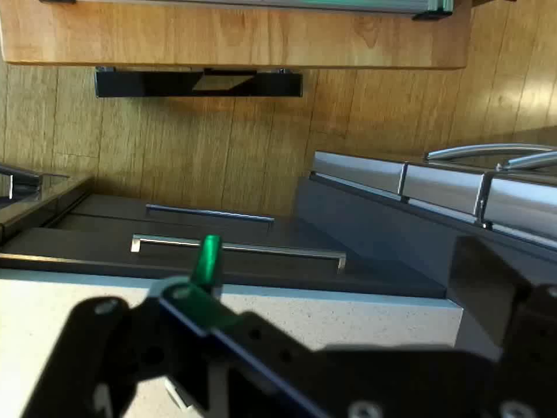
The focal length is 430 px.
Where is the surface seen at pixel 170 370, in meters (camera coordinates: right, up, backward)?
(-0.030, -0.044, -0.114)

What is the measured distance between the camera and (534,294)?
0.12 metres

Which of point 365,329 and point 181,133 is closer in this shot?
point 365,329

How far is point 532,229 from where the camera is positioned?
23.94 inches

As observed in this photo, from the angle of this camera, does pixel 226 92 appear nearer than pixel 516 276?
No

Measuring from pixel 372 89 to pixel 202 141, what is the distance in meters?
0.64

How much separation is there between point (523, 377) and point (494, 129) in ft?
6.05

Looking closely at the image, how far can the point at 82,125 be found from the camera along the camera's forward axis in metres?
1.38

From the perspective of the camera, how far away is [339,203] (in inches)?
46.58

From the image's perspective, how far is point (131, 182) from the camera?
4.751 feet

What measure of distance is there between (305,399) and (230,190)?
1.47 metres

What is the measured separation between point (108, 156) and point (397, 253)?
1.02 m

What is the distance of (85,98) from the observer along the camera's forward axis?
4.497 ft

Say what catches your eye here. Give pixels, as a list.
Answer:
- gadget (176, 395)

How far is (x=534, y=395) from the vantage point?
76mm

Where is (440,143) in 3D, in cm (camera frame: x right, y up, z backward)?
(61.6, 25.2, -166.8)

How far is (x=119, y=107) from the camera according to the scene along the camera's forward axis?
1395 mm

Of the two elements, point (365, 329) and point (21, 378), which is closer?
point (21, 378)
